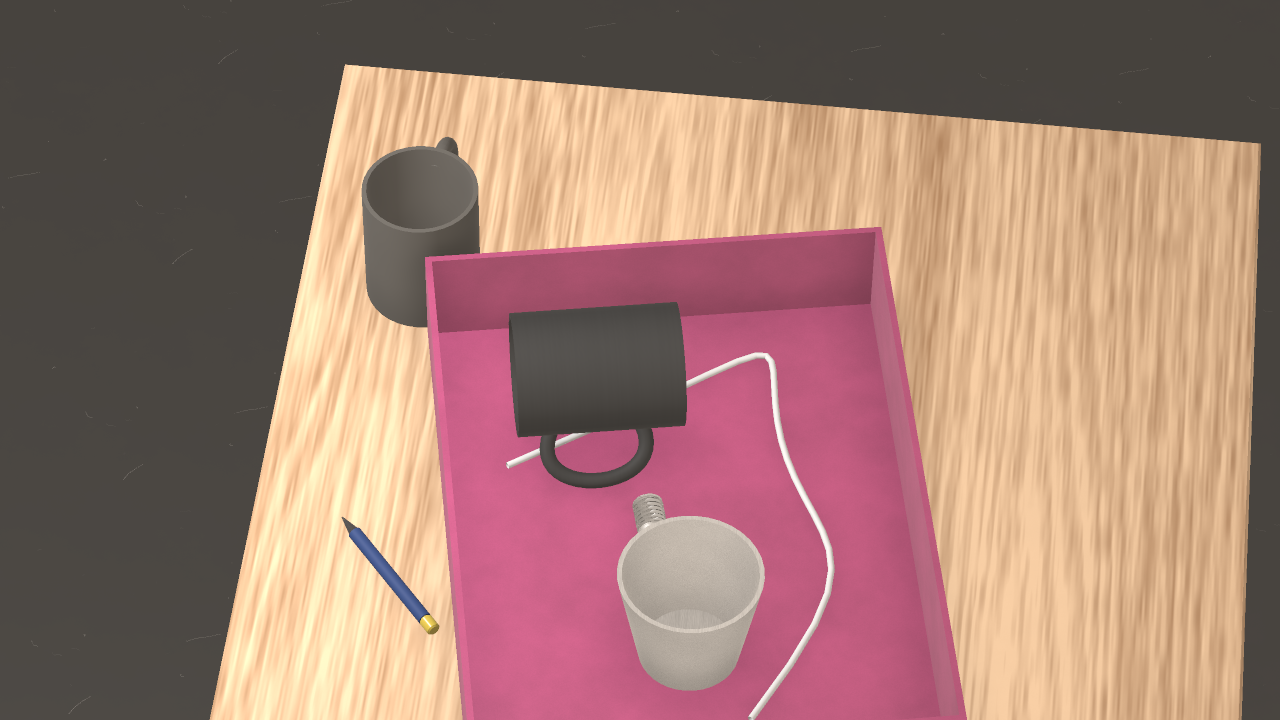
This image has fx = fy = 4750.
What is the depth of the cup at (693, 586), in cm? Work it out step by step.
Real span: about 10.6 cm
Edge pixels: (674, 517), (720, 681)
Apparent span = sqrt((720 - 674)^2 + (681 - 517)^2) = 170 px
Depth = focal length * real span / apparent span = 4750 * 10.6 / 170 = 296.2 cm
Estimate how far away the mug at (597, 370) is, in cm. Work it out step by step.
Real span: about 11.8 cm
Edge pixels: (593, 307), (606, 486)
Apparent span = sqrt((606 - 593)^2 + (486 - 307)^2) = 179 px
Depth = focal length * real span / apparent span = 4750 * 11.8 / 179 = 313.1 cm
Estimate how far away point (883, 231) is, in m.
3.218
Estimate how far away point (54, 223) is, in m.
4.020
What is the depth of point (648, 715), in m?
2.952
